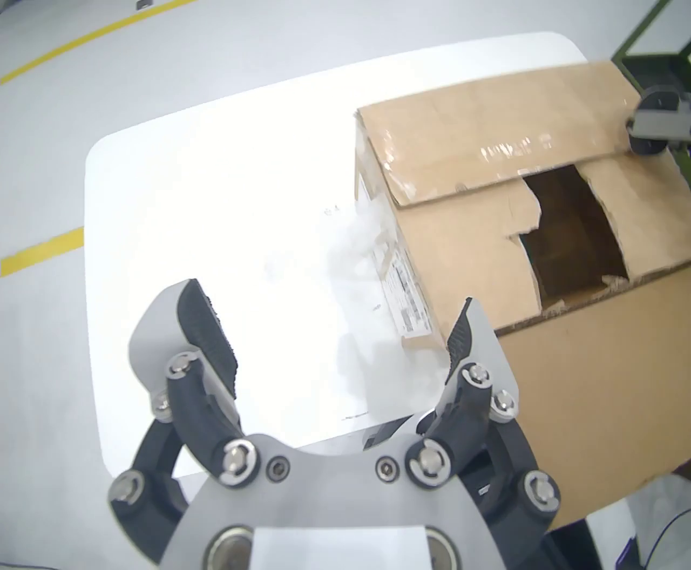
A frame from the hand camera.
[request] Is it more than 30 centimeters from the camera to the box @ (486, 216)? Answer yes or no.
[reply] no
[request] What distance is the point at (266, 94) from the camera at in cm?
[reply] The camera is 45.4 centimeters from the point at (266, 94).
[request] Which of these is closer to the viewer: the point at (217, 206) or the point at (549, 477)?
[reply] That's the point at (549, 477).
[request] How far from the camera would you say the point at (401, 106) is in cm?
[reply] I'd say 24.2 centimeters.
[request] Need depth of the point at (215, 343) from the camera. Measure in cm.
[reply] 10.0 centimeters.
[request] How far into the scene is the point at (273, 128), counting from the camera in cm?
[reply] About 43.7 centimeters.
